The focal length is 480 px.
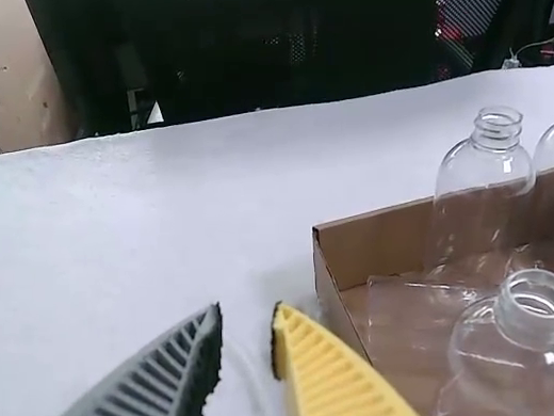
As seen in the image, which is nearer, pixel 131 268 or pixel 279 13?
pixel 131 268

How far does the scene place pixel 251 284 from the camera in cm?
29.2

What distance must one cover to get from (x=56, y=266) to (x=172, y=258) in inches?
3.17

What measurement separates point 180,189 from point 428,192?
185 mm

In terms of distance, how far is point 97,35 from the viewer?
1.638 meters

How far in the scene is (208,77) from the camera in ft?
1.904

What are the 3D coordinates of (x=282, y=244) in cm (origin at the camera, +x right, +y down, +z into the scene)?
(0.4, 2.4, 31.6)

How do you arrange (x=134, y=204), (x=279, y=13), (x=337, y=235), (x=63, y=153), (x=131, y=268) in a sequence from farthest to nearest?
(x=279, y=13)
(x=63, y=153)
(x=134, y=204)
(x=131, y=268)
(x=337, y=235)

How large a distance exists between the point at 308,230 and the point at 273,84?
1.044 ft

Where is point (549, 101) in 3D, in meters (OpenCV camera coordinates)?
(0.229, -0.089, 0.419)

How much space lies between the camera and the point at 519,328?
0.136m

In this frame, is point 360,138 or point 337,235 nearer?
point 337,235

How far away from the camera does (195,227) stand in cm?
33.8

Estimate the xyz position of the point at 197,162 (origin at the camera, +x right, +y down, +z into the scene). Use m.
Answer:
(-0.067, -0.038, 0.402)

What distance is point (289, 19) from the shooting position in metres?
0.543

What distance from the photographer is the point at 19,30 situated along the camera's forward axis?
1.162 meters

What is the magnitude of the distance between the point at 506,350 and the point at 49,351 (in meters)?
0.237

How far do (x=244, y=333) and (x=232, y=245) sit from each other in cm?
7.1

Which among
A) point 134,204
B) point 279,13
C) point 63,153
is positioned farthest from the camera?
point 279,13

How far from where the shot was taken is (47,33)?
1.341 metres

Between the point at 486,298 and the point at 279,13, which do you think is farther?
the point at 279,13

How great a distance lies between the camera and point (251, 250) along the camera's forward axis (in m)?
0.315

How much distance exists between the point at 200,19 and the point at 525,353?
490 mm
